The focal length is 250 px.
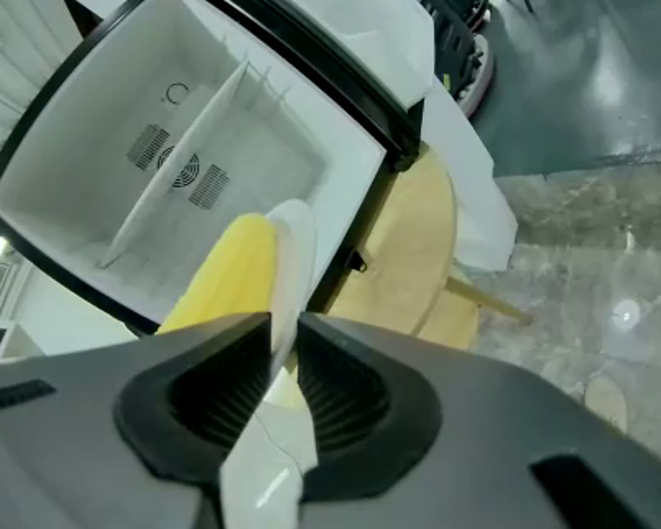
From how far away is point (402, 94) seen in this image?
31.1cm

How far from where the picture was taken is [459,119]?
1.947ft

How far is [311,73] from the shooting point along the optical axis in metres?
0.28

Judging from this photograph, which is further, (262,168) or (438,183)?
(262,168)

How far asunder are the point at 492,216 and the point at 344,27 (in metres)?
0.74

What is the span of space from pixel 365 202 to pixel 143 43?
1.392 feet

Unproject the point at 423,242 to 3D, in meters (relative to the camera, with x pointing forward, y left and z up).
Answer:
(0.318, -0.120, 0.025)

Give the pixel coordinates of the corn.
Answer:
(227,273)

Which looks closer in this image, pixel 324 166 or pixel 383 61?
pixel 383 61

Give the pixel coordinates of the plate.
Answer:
(290,252)

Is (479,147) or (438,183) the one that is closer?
(438,183)

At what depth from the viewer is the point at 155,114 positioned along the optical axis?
1.123ft

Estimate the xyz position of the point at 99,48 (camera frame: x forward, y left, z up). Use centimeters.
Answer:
(14.0, 26.9, 23.9)

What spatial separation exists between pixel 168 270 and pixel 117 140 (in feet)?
0.89

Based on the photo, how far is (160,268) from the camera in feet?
1.31

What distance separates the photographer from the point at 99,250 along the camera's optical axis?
270mm

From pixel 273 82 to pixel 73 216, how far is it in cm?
42.4

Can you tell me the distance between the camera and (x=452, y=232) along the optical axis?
29.4 cm

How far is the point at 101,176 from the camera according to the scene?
0.32 meters
